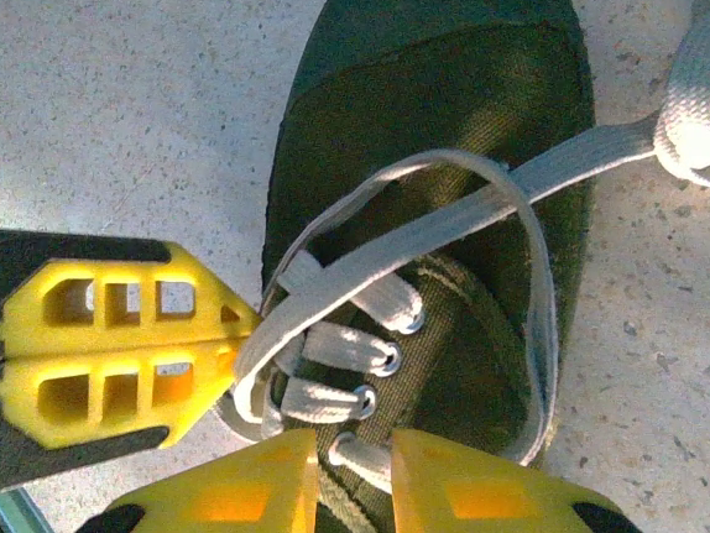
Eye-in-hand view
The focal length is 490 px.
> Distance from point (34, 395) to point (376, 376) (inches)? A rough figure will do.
3 in
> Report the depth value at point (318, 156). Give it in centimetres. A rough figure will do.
15 cm
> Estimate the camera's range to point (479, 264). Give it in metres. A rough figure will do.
0.12 m
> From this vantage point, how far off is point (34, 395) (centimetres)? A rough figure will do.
10 cm
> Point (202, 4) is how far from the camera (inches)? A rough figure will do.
9 in
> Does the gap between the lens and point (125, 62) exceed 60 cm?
no
